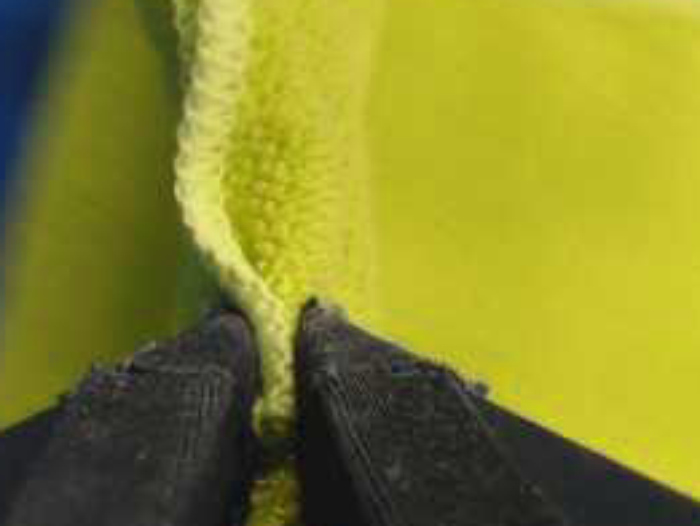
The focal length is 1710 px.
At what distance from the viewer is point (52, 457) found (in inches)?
4.02

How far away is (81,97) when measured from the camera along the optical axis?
0.283m

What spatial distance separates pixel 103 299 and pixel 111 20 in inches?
2.00

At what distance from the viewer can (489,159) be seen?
0.271 metres

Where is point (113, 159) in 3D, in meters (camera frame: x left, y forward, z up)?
(0.039, 0.279, 0.017)

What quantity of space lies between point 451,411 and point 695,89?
17.3 cm

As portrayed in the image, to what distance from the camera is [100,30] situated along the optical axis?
0.288m

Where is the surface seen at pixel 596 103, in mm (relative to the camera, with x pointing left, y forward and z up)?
(-39, 276, 25)

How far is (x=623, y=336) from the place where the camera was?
0.260 m

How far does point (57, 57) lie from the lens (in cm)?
28.9

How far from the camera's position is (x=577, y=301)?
263mm

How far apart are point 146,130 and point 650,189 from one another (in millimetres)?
82

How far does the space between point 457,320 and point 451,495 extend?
0.162 m

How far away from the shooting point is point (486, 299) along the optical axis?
262mm

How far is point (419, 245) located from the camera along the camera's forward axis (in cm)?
26.4

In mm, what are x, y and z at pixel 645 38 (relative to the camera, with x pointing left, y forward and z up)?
(-48, 281, 36)
